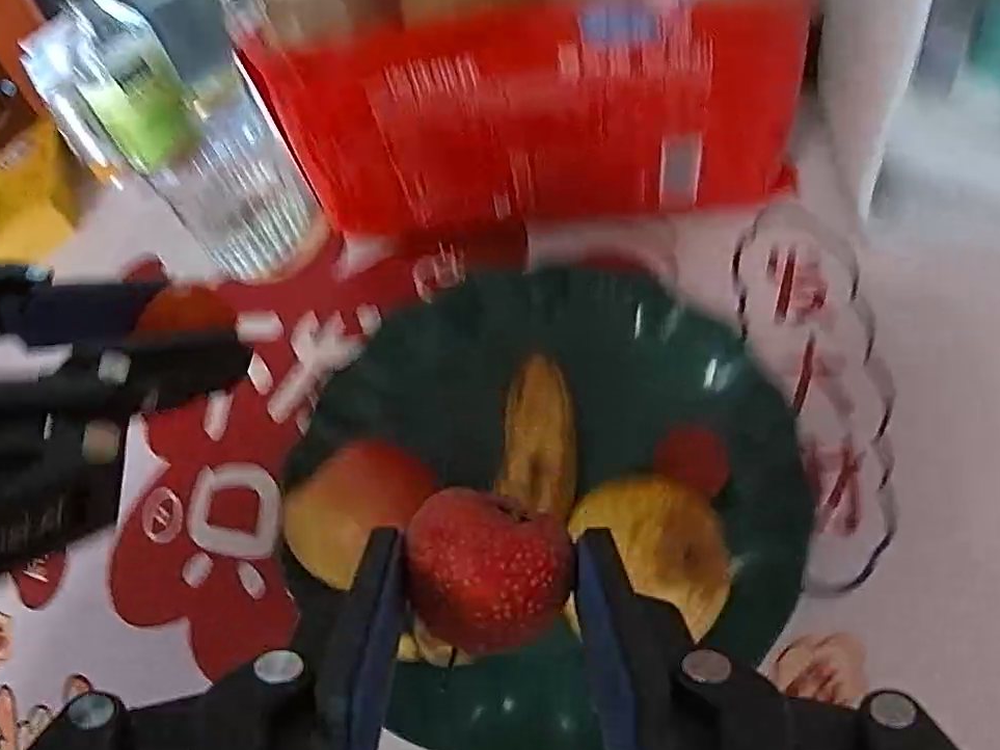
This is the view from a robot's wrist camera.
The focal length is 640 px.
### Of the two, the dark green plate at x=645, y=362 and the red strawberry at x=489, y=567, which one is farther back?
dark green plate

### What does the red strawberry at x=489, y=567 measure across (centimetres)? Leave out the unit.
3.1

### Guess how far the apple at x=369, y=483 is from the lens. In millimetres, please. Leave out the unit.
241

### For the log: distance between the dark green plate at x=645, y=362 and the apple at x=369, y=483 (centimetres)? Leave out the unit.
14.5

